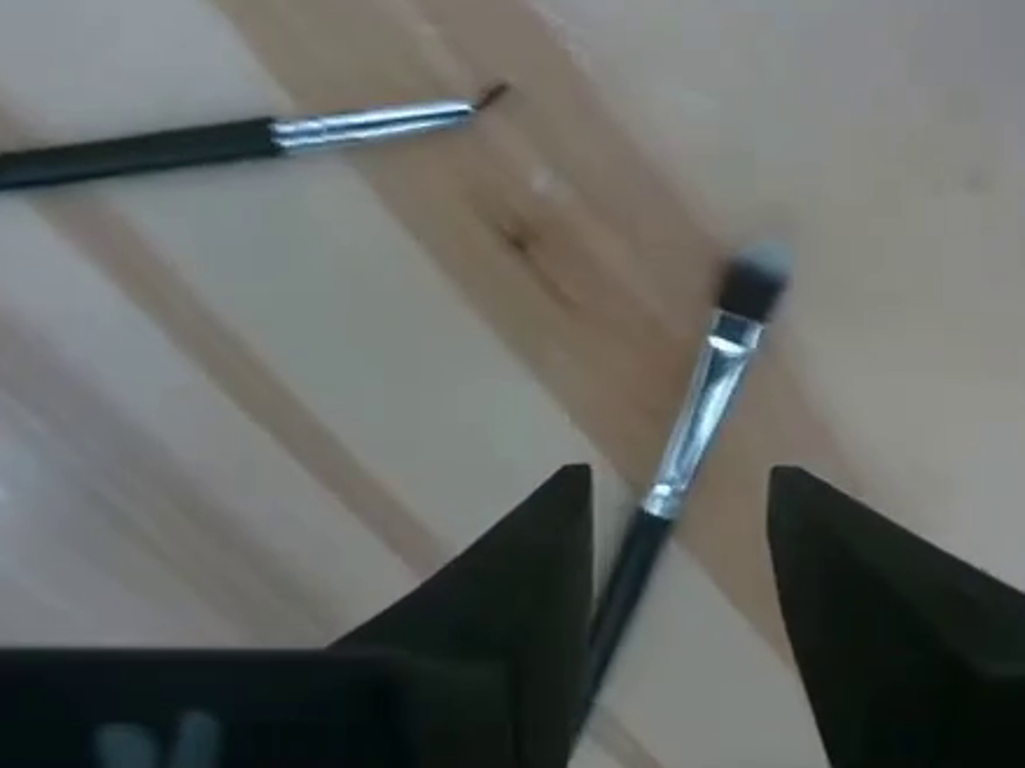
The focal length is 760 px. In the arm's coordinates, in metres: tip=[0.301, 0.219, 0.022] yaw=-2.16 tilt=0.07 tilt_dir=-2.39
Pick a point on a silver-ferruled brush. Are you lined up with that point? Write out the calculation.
Silver-ferruled brush: at (706, 395)
Spot straight below the gripper: (658, 407)
Error right in the picture ≈ 0.009 m
Error up in the picture ≈ 0.003 m
Picture right, in the arm's axes = (cos(yaw), sin(yaw)) = (cos(-2.16), sin(-2.16)) = (-0.556, -0.831)
Picture up, in the arm's axes = (-sin(yaw), cos(yaw)) = (0.831, -0.556)
Move = error right × picture right + error up × picture up = 0.009 × (-0.556, -0.831) + 0.003 × (0.831, -0.556) = (-0.003, -0.009) m
New position = tip + move = (0.301, 0.219) + (-0.003, -0.009) = (0.298, 0.210) m
Distance to move = √((-0.003)² + (-0.009)²) = 0.009 m
Lined up (within 0.02 m)? 0.009 < 0.02, so yes
